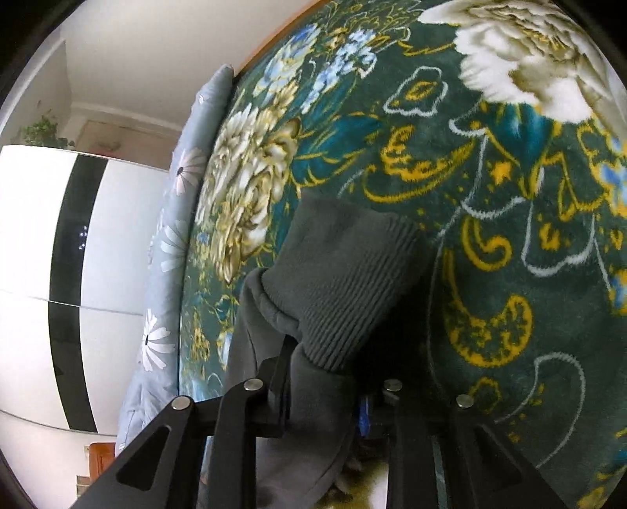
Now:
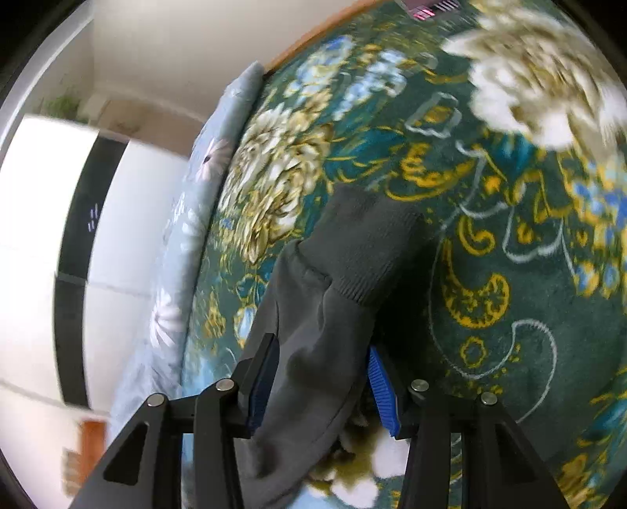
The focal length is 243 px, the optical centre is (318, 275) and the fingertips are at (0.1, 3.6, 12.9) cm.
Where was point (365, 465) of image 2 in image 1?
[363, 505]
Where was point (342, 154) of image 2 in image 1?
[311, 151]
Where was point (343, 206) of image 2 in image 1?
[313, 224]
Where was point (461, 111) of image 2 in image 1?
[448, 82]
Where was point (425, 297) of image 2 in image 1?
[422, 327]
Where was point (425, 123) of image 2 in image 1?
[404, 101]
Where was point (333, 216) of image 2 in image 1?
[300, 240]
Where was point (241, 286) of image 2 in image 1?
[219, 307]
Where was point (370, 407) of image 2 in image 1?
[365, 455]
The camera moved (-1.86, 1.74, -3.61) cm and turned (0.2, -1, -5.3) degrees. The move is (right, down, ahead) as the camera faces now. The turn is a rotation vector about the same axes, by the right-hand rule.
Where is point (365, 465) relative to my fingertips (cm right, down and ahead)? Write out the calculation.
Same point in image 1: (363, 505)
Lens distortion: too large to triangulate
Depth by eye ~ 14.7 cm
Right of the camera ~ 3.7 cm
Down from the camera ~ 15.1 cm
Offset = (right, down, depth) - fingertips = (3.7, 15.1, 14.7) - (0.1, 3.6, 12.9) = (3.6, 11.5, 1.8) cm
Would closing now pinch that exact spot? no
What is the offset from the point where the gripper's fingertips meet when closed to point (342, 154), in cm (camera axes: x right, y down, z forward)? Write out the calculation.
Same point in image 1: (311, 151)
Lens distortion: too large to triangulate
Depth by eye ~ 23.4 cm
Right of the camera ~ 2.6 cm
Down from the camera ~ -12.8 cm
Offset = (right, down, depth) - fingertips = (2.6, -12.8, 23.4) - (0.1, 3.6, 12.9) = (2.5, -16.4, 10.5) cm
Would closing now pinch that exact spot? no
